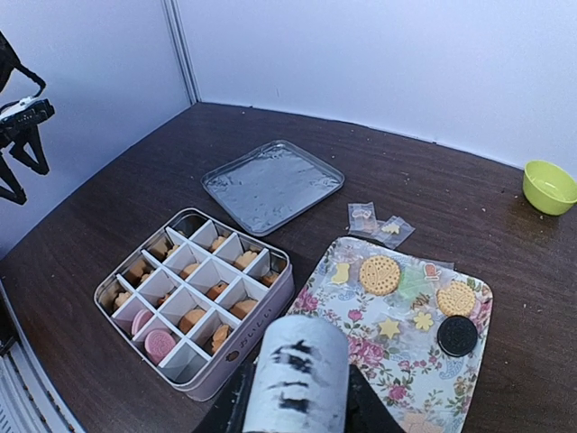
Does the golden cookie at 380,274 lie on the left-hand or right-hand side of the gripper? Right, that's it.
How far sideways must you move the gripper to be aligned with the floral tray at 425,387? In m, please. Should be 0.129 m to the right.
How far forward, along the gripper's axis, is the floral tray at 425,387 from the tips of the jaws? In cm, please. Still 9.8 cm.
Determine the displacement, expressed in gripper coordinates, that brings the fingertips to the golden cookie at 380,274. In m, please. The gripper should go 0.097 m to the right, 0.111 m down and 0.218 m forward.
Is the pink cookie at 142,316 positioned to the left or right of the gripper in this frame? Hmm, left.
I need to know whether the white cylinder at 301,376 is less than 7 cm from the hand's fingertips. yep
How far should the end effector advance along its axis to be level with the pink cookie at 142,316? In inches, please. I'd say 6.4 in.
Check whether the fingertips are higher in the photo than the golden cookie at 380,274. Nope.
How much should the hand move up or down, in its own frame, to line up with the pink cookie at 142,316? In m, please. The up/down move of the end effector in its own frame that lines it up with the pink cookie at 142,316 is 0.133 m down.
